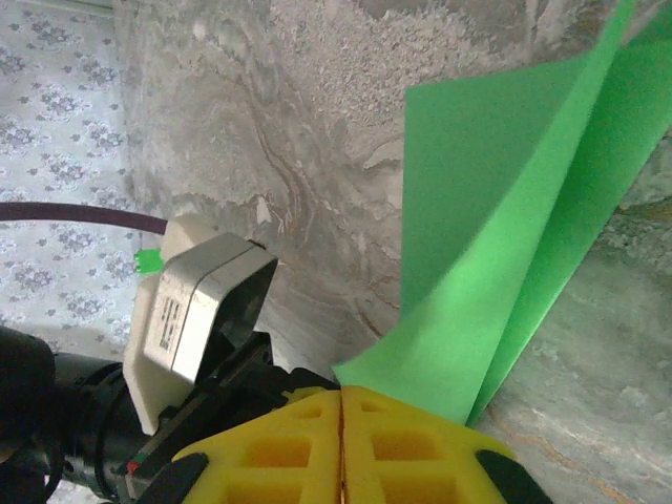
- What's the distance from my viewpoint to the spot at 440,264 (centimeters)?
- 14.3 centimeters
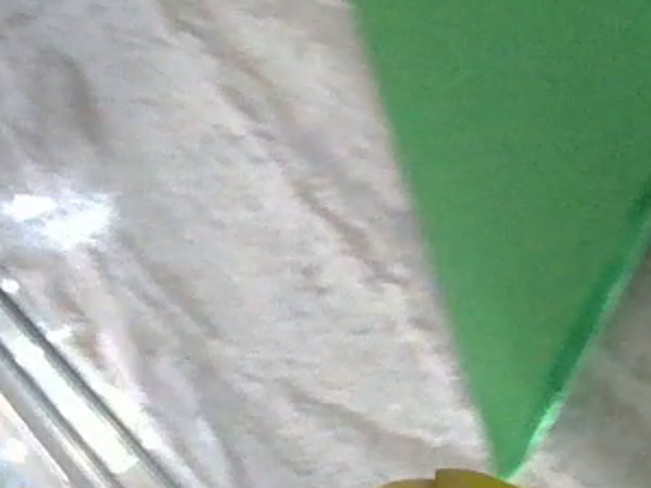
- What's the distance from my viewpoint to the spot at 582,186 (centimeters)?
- 8.3 centimeters
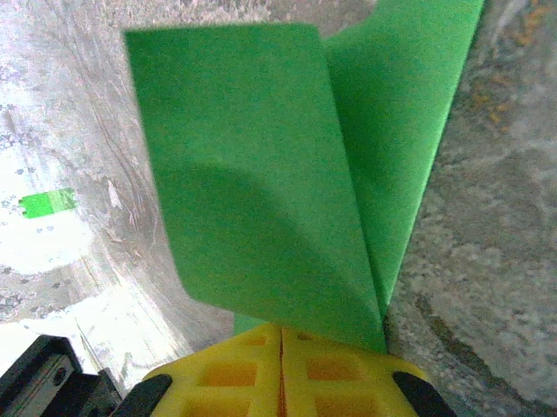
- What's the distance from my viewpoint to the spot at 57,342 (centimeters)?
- 12.5 centimeters
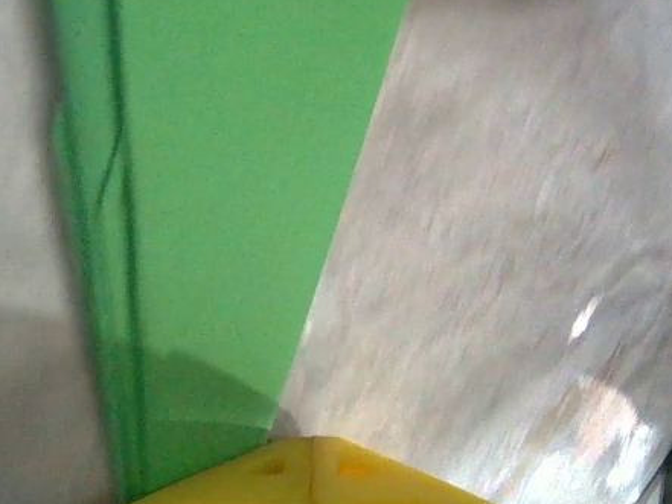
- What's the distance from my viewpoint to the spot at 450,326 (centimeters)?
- 11.3 centimeters
